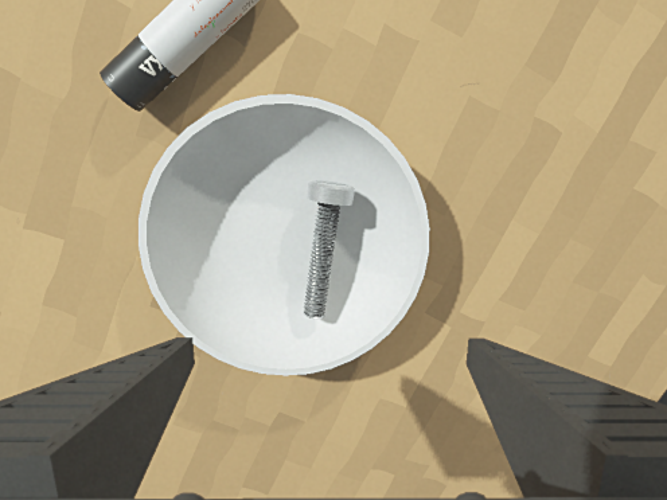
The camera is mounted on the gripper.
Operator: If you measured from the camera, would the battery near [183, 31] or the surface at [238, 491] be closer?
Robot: Looks like the battery near [183, 31].
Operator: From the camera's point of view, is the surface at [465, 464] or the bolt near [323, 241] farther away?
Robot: I'd go with the surface at [465, 464].
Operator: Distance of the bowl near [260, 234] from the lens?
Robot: Depth: 18.7cm.
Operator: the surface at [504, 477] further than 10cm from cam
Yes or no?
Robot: yes
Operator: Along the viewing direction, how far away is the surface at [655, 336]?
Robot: 21.8cm, roughly.
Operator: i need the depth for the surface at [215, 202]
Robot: The camera is 18.1cm from the surface at [215, 202].
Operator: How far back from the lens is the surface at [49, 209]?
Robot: The depth is 18.2cm.
